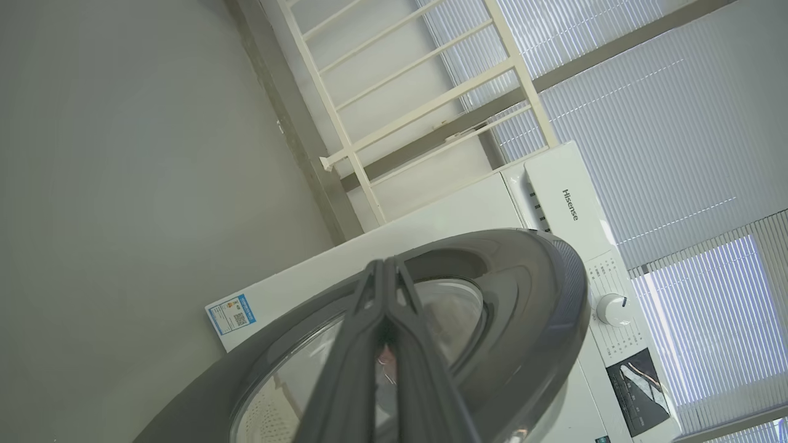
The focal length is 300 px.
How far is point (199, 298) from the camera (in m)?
0.644
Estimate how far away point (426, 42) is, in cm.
115.3
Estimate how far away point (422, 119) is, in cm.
125.6
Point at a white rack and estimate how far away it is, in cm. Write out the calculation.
Position in the image: (513, 63)
Endpoints: (327, 113), (512, 34)
Size in pixels = √((512 − 327)² + (113 − 34)²) = 201 px
Real size ≈ 74.8 cm
Depth = focal length × real size ÷ size in pixels = 300 × 74.8 ÷ 201 = 111.6 cm
